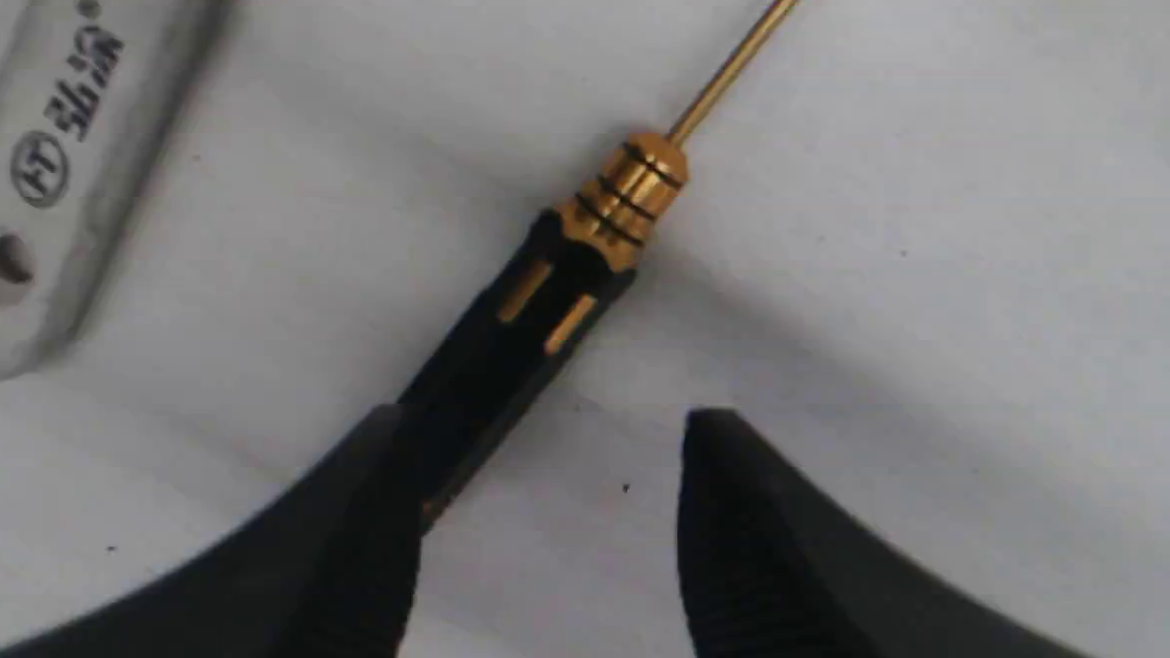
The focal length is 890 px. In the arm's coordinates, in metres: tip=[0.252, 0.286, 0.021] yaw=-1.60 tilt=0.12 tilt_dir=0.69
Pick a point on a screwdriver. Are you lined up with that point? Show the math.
Screwdriver: pixel (544, 309)
Where the gripper would land: (566, 372)
Offset right in the image ≈ -0.002 m
Offset up in the image ≈ 0.016 m
Image right, in the arm's axes = (cos(yaw), sin(yaw)) = (cos(-1.60), sin(-1.60)) = (-0.029, -1.000)
Image up, in the arm's axes = (-sin(yaw), cos(yaw)) = (1.000, -0.029)
Move = offset right × image right + offset up × image up = -0.002 × (-0.029, -1.000) + 0.016 × (1.000, -0.029) = (0.016, 0.002) m
Goal = tip + move = (0.252, 0.286) + (0.016, 0.002) = (0.268, 0.288) m
Distance to move = √(0.016² + 0.002²) = 0.016 m
Lined up (within 0.02 m)? 0.016 < 0.02, so yes
